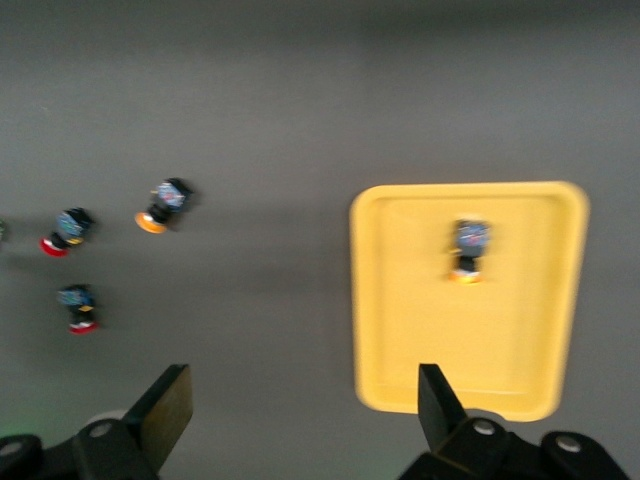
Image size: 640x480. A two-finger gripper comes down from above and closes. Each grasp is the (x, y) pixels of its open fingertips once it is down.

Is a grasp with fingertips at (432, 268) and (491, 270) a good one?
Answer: Yes

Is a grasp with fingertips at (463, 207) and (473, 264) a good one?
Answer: No

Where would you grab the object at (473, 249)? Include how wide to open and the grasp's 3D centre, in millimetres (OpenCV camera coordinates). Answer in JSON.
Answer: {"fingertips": [[445, 246], [488, 249]], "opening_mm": 53, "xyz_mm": [183, 8, 489]}

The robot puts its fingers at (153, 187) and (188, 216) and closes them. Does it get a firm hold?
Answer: Yes

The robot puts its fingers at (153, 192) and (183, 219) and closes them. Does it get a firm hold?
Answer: Yes

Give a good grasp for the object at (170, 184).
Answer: [[165, 173], [170, 233]]

